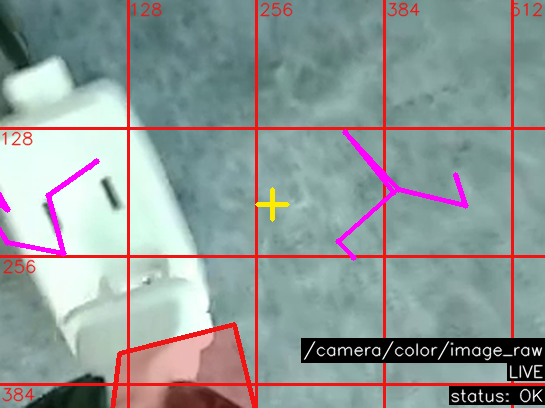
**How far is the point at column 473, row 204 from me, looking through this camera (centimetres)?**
The depth is 16.7cm.

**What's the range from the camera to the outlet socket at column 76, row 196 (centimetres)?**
The camera is 14.3cm from the outlet socket at column 76, row 196.

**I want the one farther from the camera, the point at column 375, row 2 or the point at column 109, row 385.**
Probably the point at column 375, row 2.

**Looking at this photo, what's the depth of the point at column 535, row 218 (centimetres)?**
Around 17.0cm.

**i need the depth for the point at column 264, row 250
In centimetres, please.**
16.4cm, roughly.

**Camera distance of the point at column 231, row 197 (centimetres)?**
The point at column 231, row 197 sits about 16.0cm away.

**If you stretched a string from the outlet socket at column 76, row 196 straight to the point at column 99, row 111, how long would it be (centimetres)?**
Somewhere around 1.6cm.

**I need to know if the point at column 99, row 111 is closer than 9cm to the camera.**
No

